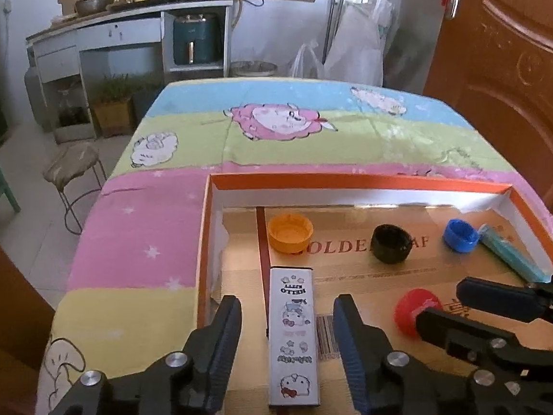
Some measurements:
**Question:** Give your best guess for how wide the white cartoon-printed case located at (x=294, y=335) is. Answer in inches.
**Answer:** 1.0

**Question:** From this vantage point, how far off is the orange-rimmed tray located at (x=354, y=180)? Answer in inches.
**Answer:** 8.7

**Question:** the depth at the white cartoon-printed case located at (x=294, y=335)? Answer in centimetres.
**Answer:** 14.1

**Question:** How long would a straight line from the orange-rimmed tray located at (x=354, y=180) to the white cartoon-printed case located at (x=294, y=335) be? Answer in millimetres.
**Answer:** 129

